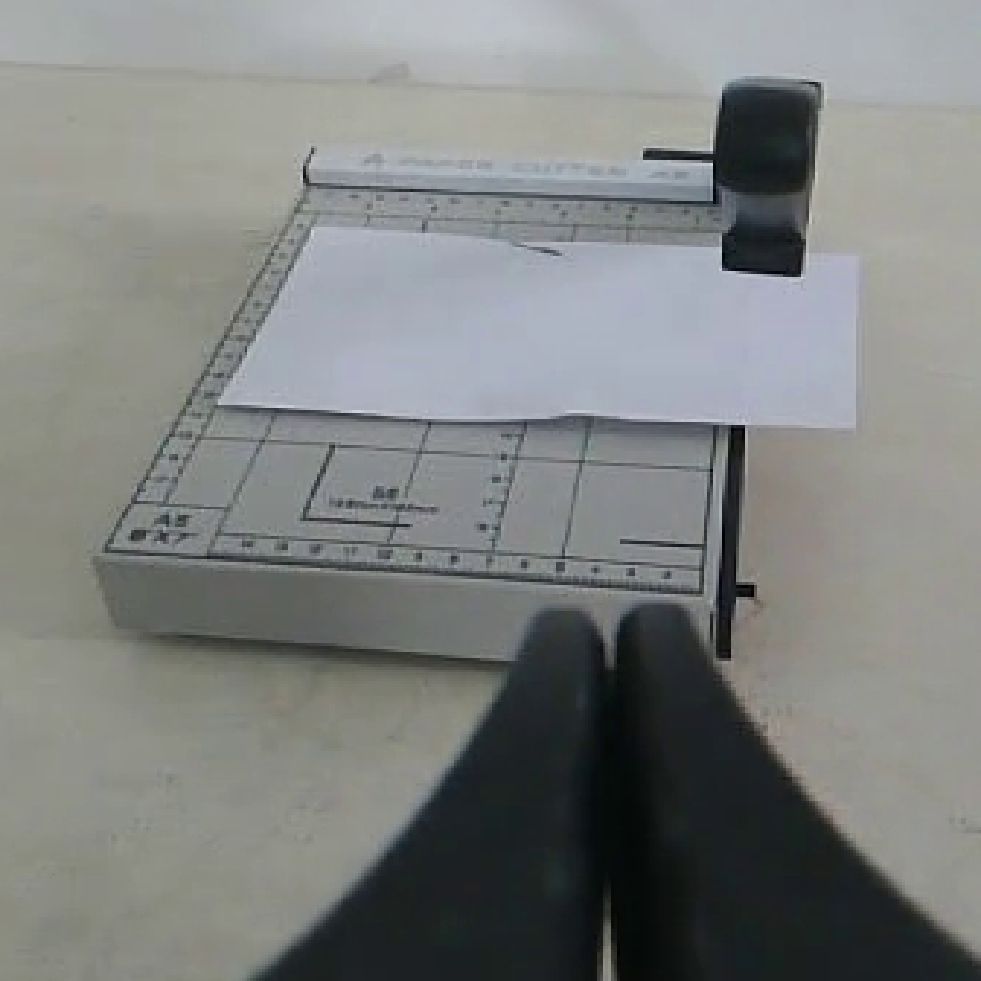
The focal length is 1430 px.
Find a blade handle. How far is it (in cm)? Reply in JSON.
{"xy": [769, 176], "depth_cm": 34.3}
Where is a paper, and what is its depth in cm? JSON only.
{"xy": [566, 330], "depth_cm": 48.5}
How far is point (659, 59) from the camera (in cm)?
68.6
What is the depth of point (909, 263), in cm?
57.8
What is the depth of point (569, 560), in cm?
40.1
